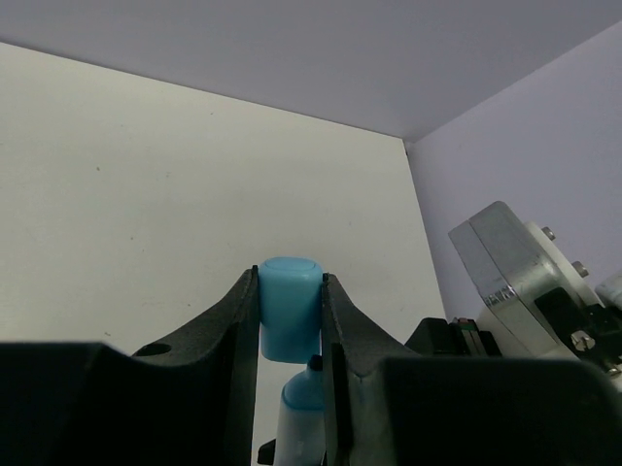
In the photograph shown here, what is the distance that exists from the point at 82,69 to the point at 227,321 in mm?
520

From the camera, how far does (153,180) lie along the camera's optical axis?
48.8cm

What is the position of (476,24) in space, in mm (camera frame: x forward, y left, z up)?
(540, -240, 303)

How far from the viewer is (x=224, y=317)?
0.10 meters

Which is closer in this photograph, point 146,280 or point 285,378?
point 146,280

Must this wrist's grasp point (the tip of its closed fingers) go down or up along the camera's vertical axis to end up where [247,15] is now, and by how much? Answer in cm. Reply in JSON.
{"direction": "up", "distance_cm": 28.6}

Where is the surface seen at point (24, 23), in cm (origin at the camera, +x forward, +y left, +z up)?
(41.9, 31.6, 23.5)

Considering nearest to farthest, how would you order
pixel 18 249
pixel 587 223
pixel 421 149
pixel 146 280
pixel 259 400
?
pixel 18 249 < pixel 146 280 < pixel 259 400 < pixel 587 223 < pixel 421 149

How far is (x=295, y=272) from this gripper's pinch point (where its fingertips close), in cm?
2.0

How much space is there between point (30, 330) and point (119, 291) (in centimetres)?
8.8

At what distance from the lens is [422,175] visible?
0.86 metres

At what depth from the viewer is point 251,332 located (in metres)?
0.11

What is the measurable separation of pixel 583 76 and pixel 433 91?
0.771ft

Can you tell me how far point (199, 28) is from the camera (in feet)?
1.53

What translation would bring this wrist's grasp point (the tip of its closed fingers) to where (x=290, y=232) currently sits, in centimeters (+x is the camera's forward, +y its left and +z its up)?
(44.3, 2.4, 2.2)

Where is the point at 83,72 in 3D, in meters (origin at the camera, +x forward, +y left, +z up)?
(0.474, 0.286, 0.206)

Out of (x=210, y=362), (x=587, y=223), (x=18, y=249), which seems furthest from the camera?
(x=587, y=223)

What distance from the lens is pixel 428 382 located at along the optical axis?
33mm

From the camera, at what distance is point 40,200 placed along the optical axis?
0.41 meters

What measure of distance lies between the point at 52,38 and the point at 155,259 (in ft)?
0.94

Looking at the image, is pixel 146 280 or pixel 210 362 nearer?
pixel 210 362

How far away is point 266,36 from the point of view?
0.50m

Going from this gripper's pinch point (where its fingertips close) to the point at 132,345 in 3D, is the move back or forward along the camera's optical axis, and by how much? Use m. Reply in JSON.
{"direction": "forward", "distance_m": 0.271}

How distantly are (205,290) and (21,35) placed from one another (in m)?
0.36

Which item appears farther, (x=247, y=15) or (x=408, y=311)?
(x=408, y=311)

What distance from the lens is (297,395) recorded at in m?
0.15

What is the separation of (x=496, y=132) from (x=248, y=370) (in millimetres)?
771
